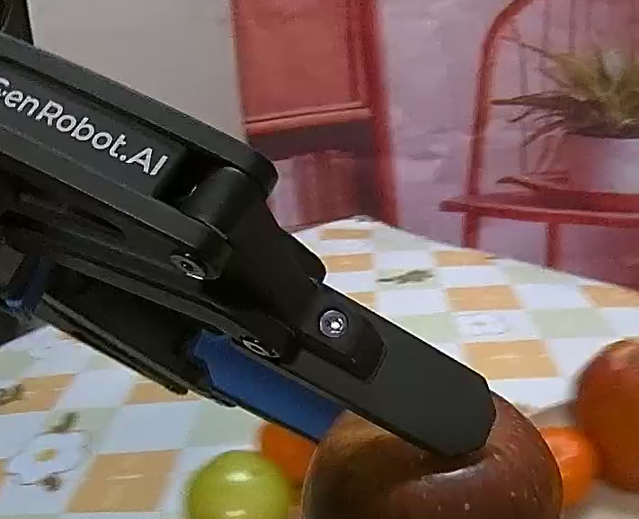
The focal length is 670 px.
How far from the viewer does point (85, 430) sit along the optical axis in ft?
1.267

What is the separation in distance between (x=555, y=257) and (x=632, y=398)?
2.505 feet

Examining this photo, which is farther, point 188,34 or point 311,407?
point 188,34

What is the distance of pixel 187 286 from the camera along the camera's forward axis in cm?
10.9

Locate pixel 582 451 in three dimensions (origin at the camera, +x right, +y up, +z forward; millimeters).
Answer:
(106, -75, 248)

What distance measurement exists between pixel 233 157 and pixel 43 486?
30.4cm

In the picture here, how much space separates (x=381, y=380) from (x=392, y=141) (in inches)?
33.69

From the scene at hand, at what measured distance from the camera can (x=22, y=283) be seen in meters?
0.138

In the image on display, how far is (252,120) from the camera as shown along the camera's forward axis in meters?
0.964

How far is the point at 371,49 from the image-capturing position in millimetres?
914

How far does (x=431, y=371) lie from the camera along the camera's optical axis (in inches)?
4.81

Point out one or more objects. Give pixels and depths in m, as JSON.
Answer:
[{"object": "potted plant", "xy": [606, 128], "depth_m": 0.900}]

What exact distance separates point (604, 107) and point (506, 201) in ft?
0.664

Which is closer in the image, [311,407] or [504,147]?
[311,407]

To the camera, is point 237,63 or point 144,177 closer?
point 144,177

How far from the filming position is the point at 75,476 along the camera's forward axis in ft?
1.109

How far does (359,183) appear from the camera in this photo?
38.30 inches

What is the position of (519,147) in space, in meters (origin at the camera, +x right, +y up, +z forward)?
(0.279, 0.168, 0.930)
